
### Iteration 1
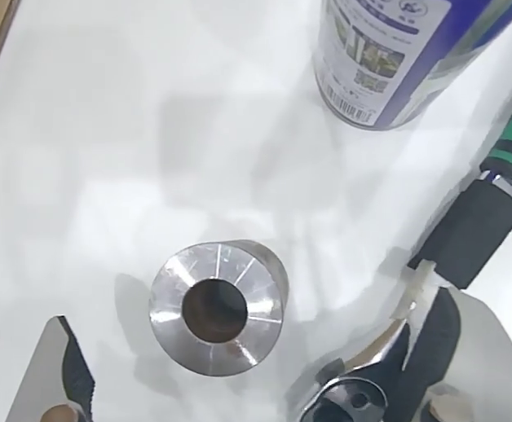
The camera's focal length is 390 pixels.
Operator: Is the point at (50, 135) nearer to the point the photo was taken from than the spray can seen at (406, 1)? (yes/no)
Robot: No.

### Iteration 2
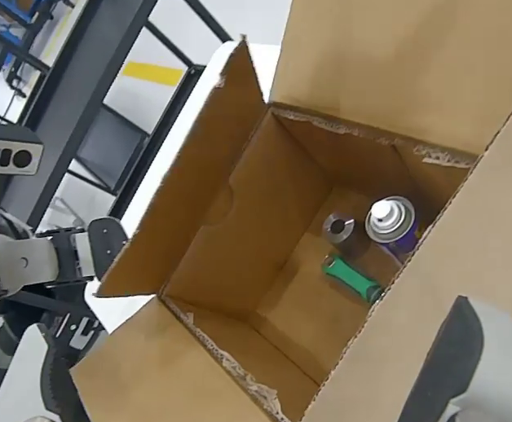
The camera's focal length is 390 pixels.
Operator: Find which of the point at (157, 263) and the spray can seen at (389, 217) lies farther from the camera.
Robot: The point at (157, 263) is deeper.
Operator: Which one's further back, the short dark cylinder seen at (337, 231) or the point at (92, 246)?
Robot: The short dark cylinder seen at (337, 231).

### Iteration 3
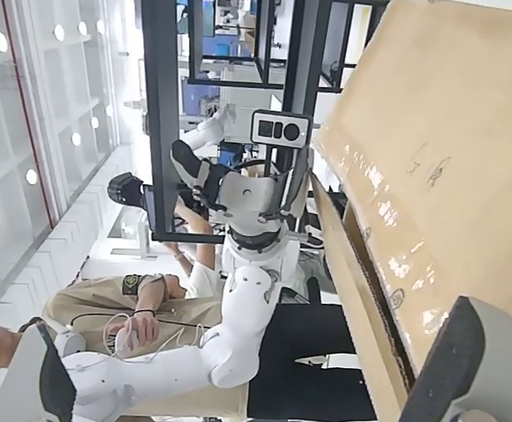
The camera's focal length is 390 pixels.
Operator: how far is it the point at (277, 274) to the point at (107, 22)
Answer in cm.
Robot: Approximately 614.5 centimetres.
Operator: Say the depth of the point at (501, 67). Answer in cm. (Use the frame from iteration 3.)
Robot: Roughly 15.4 centimetres from the viewpoint.
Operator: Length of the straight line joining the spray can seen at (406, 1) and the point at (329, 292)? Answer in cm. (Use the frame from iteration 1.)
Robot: That's roughly 10.5 centimetres.
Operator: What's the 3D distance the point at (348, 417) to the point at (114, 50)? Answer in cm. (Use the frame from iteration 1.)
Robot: Estimated: 16.4 centimetres.
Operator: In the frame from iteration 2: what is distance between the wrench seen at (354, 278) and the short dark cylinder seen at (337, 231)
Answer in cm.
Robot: About 5.8 centimetres apart.
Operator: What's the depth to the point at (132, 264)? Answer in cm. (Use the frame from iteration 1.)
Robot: Depth: 16.1 centimetres.
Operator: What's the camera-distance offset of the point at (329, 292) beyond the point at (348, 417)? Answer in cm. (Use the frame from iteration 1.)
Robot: 2.2 centimetres, approximately.
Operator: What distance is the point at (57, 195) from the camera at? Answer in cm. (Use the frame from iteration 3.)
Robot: It's 534.1 centimetres away.
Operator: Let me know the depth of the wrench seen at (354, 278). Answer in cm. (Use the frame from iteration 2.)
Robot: Depth: 42.3 centimetres.
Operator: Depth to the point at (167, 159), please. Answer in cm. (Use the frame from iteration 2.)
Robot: Depth: 81.8 centimetres.
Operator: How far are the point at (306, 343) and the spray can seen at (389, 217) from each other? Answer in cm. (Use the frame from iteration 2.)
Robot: They're about 19.7 centimetres apart.
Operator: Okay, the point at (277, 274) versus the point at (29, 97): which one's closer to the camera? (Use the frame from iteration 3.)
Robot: The point at (277, 274), it seems.
